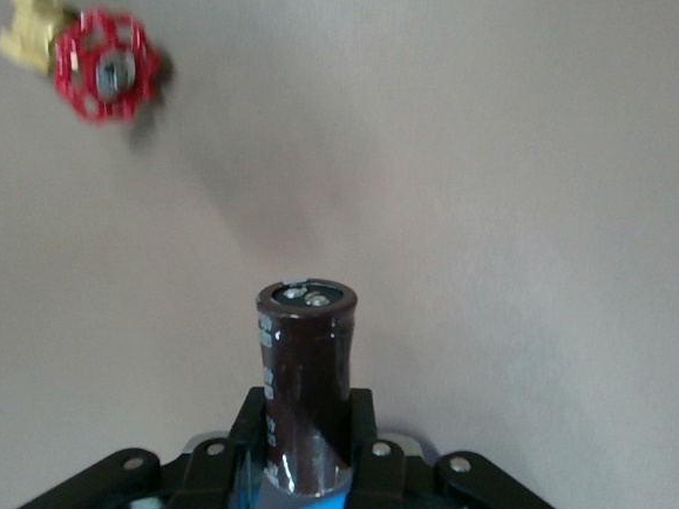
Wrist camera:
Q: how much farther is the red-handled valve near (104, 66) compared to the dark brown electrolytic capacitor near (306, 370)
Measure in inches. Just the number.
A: 3.0
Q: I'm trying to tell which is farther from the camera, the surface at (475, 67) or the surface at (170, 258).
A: surface at (170, 258)
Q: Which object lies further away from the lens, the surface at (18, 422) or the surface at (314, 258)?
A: surface at (18, 422)
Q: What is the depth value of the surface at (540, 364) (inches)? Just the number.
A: 10.1
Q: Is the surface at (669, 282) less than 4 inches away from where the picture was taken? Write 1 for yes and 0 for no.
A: 0
